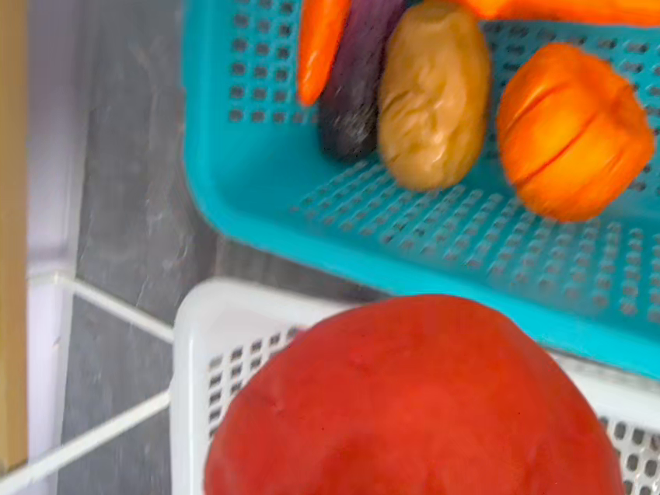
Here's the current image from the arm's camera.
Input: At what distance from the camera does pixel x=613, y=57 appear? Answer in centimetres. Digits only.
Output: 24.6
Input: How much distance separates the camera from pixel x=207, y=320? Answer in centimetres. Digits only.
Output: 29.0
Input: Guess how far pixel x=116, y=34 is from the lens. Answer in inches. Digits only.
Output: 17.0
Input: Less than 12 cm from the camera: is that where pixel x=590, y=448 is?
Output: Yes
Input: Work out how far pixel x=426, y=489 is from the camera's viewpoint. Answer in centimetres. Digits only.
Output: 6.8
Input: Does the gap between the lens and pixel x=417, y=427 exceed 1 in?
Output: Yes
